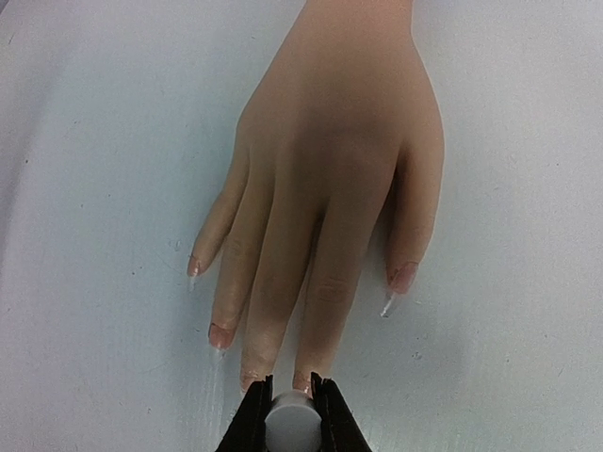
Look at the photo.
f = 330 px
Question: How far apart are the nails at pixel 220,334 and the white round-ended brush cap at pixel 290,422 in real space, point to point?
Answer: 6.8 cm.

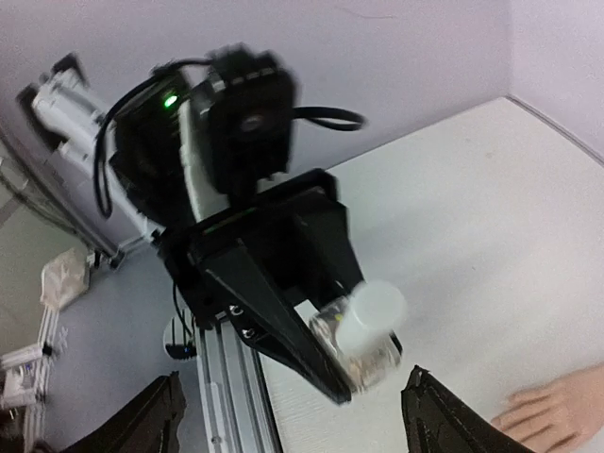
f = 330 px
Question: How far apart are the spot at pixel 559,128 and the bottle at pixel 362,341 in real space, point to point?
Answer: 74.4 cm.

